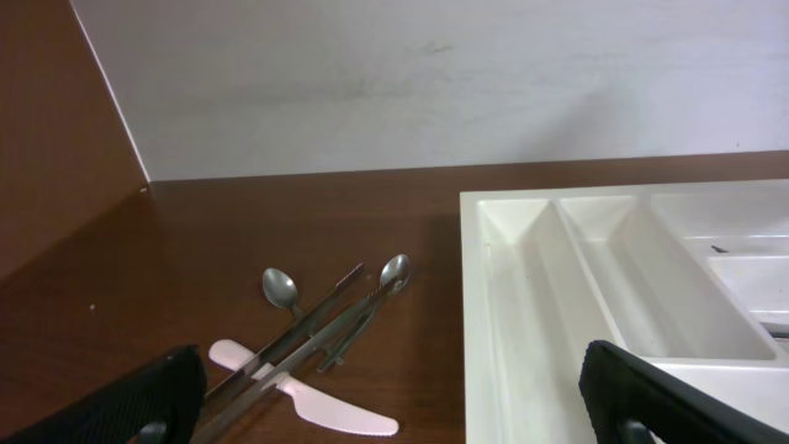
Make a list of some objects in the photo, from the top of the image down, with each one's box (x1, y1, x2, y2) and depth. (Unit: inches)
- white cutlery tray: [461, 181, 789, 444], 12.1 in
- metal spoon: [318, 254, 411, 372], 15.4 in
- metal spoon: [263, 268, 303, 319], 14.6 in
- pink plastic knife: [208, 339, 398, 437], 10.9 in

